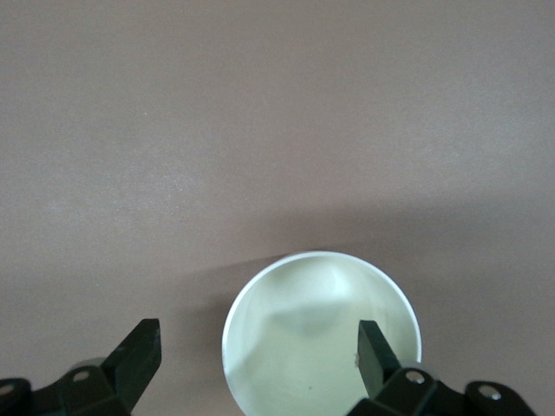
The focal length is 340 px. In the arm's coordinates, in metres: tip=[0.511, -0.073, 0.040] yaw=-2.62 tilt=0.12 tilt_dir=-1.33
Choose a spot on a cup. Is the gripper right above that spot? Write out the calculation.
Cup: at (291, 322)
Where the gripper would land: (260, 321)
Gap right in the picture ≈ 0.019 m
Gap up in the picture ≈ -0.004 m
Picture right, in the arm's axes = (cos(yaw), sin(yaw)) = (cos(-2.62), sin(-2.62)) = (-0.867, -0.498)
Picture up, in the arm's axes = (-sin(yaw), cos(yaw)) = (0.498, -0.867)
Move = gap right × picture right + gap up × picture up = 0.019 × (-0.867, -0.498) + (-0.004) × (0.498, -0.867) = (-0.018, -0.006) m
New position = tip + move = (0.511, -0.073) + (-0.018, -0.006) = (0.493, -0.079) m
Length of the move = √((-0.018)² + (-0.006)²) = 0.019 m
Lined up (within 0.02 m)? 0.019 < 0.02, so yes
